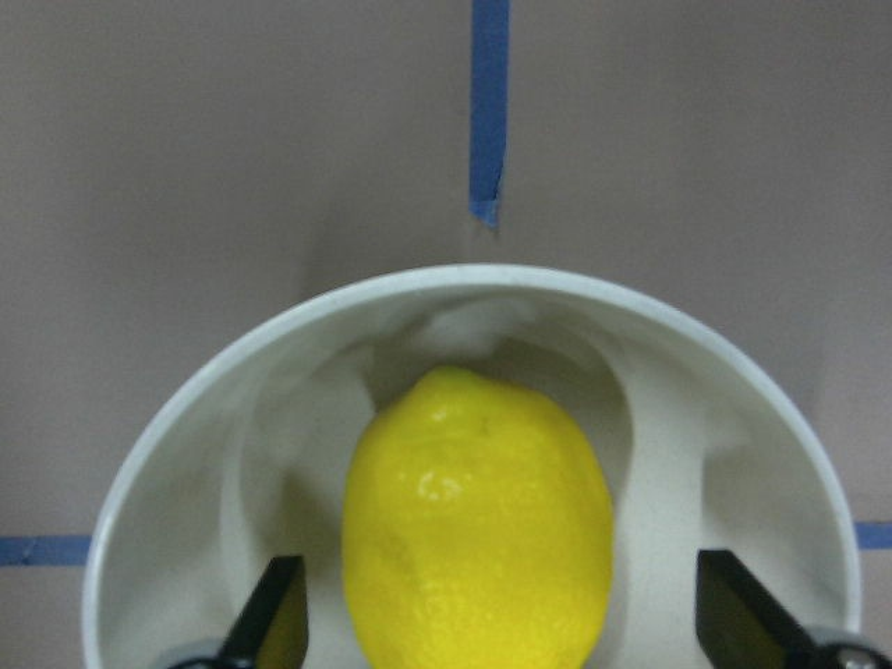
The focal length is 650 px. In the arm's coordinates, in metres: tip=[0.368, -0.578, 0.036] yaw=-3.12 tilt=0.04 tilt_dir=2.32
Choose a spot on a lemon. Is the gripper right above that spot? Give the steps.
Lemon: at (478, 528)
Where the gripper would land: (497, 569)
Error right in the picture ≈ -0.006 m
Error up in the picture ≈ 0.018 m
Picture right, in the arm's axes = (cos(yaw), sin(yaw)) = (cos(-3.12), sin(-3.12)) = (-1.000, -0.022)
Picture up, in the arm's axes = (-sin(yaw), cos(yaw)) = (0.022, -1.000)
Move = error right × picture right + error up × picture up = -0.006 × (-1.000, -0.022) + 0.018 × (0.022, -1.000) = (0.006, -0.018) m
New position = tip + move = (0.368, -0.578) + (0.006, -0.018) = (0.374, -0.596) m
Distance to move = √(0.006² + (-0.018)²) = 0.019 m
Lined up (within 0.02 m)? 0.019 < 0.02, so yes
